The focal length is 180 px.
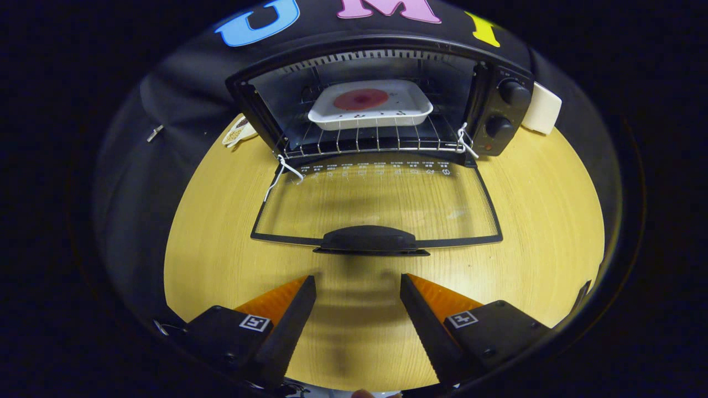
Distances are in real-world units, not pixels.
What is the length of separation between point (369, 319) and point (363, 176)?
0.671 ft

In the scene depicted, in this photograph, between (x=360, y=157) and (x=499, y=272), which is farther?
(x=360, y=157)

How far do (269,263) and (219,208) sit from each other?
0.606 ft

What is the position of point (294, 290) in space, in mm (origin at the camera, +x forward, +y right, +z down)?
(120, -50, 74)

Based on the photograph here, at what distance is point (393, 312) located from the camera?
0.159 meters

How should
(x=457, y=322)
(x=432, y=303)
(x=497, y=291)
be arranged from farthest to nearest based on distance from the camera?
(x=497, y=291), (x=432, y=303), (x=457, y=322)

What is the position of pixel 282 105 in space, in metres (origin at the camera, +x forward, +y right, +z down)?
(0.192, -0.103, -0.156)

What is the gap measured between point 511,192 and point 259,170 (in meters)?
0.422

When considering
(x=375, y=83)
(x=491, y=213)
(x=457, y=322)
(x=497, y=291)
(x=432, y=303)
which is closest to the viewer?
(x=457, y=322)

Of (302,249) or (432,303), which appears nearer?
(432,303)

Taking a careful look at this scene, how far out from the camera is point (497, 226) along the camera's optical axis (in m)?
0.177

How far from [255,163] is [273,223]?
161 mm

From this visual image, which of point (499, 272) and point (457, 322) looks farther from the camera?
point (499, 272)

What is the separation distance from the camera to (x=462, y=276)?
0.166m

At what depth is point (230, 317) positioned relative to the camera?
6.0cm

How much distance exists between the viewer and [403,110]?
195mm

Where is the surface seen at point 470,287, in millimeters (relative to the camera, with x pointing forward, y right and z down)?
(157, 127, 105)

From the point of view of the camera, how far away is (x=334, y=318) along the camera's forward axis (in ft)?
0.543

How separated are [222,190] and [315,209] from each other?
9.20 inches

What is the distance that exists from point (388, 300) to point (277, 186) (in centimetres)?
24.0

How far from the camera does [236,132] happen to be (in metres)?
0.367

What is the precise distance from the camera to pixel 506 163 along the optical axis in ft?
0.718

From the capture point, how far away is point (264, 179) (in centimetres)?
27.9
